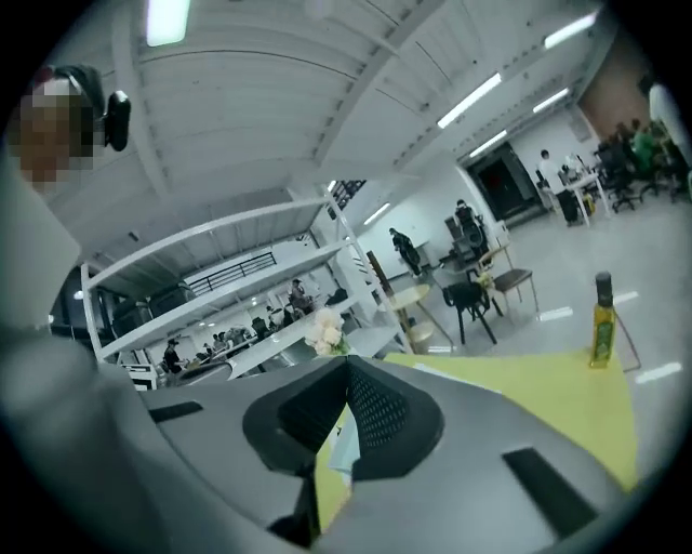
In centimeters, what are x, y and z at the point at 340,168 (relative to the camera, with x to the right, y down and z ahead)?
(-11.1, -170.9, 230.1)

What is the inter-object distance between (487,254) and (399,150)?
2.611 meters

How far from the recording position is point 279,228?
55.80 inches

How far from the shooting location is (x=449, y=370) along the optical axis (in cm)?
43.3

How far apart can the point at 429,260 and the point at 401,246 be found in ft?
3.075

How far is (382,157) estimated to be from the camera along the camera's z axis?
2.709 metres

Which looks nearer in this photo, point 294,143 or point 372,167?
point 294,143

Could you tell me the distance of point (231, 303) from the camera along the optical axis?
1.228 meters

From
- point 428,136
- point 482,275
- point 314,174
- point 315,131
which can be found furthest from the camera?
point 428,136

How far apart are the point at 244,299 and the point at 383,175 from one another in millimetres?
3164

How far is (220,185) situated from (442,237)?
4.682 meters

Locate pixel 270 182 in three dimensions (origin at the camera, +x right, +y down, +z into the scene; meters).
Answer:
(-0.919, -1.138, 1.709)

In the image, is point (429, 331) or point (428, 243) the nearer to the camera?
point (429, 331)

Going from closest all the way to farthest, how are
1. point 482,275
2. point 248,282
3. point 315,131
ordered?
point 248,282 < point 482,275 < point 315,131

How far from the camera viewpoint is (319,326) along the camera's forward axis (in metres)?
0.438

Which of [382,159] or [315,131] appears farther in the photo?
[382,159]

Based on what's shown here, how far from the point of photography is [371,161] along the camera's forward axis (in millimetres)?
2726

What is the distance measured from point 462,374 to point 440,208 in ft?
14.410

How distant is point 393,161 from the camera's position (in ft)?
9.854

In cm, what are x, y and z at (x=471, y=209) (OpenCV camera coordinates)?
(228.1, -123.0, 243.8)

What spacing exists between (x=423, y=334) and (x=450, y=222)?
11.136ft

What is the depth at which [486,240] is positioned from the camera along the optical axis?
101.37 inches

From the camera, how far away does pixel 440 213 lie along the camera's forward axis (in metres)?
3.733
